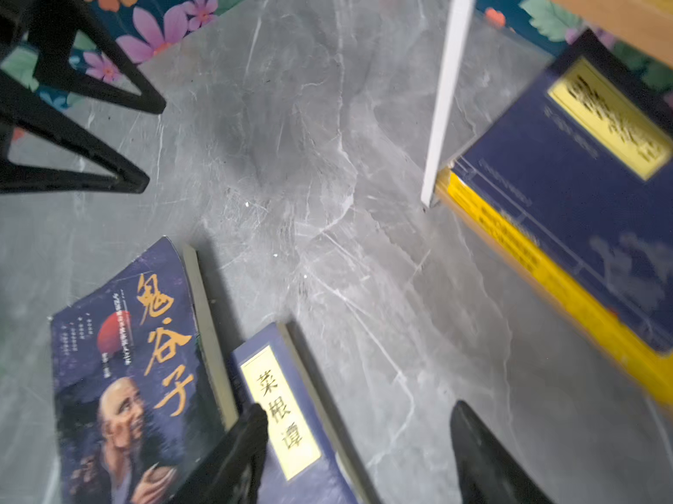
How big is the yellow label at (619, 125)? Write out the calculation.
Actual size ≈ 9.4 cm
Opposite edges: (564, 74), (662, 165)
Apparent size = sqrt((662 - 564)^2 + (165 - 74)^2) = 134 px
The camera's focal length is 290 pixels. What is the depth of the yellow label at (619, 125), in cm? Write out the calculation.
Depth = focal length * actual size / apparent size = 290 * 9.4 / 134 = 20.3 cm
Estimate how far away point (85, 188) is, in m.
0.172
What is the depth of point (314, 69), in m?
0.396
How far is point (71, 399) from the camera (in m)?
0.255
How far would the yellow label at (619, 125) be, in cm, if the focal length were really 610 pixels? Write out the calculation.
Depth = focal length * actual size / apparent size = 610 * 9.4 / 134 = 42.8 cm
